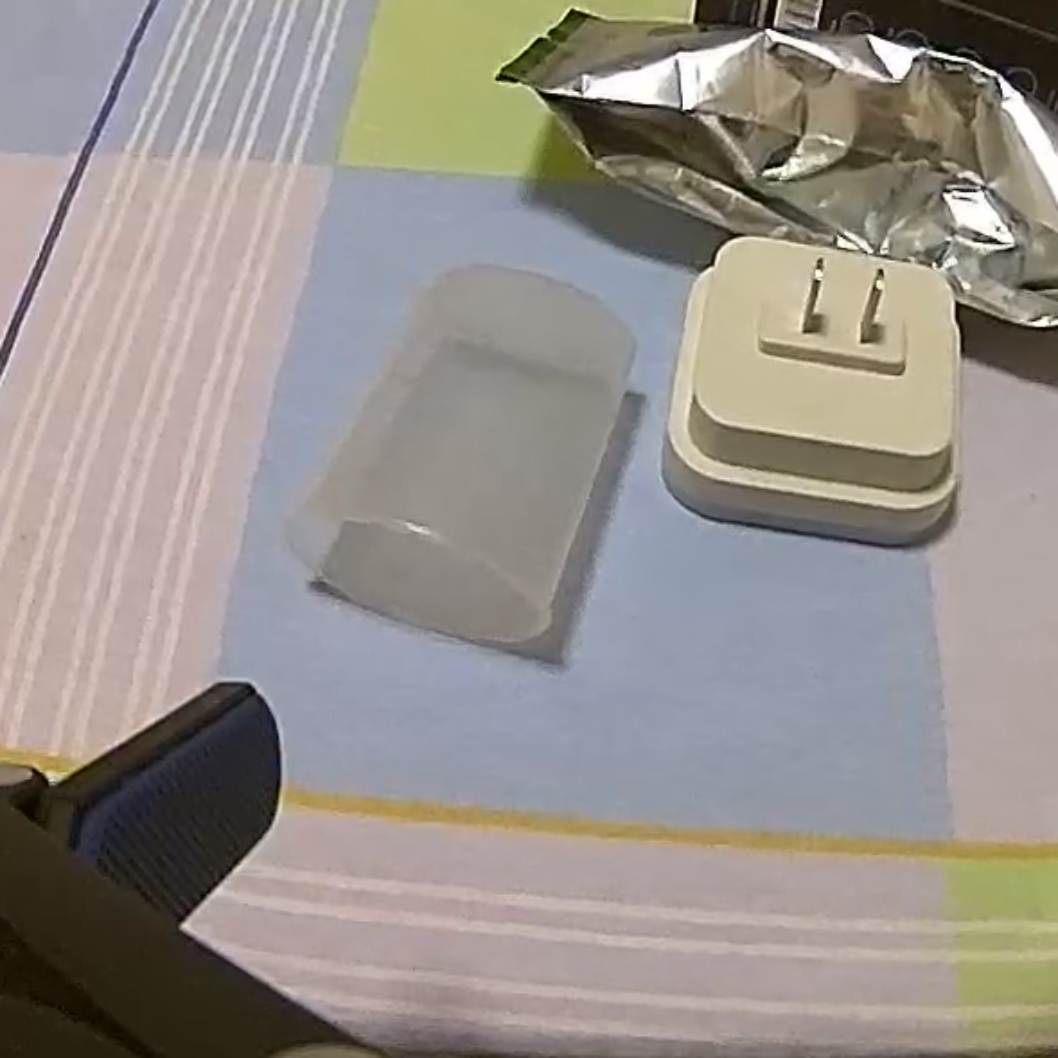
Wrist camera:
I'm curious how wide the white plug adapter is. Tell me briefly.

Probably around 2.4 inches.

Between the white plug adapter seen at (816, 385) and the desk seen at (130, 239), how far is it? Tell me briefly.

Straight line: 7.1 inches.

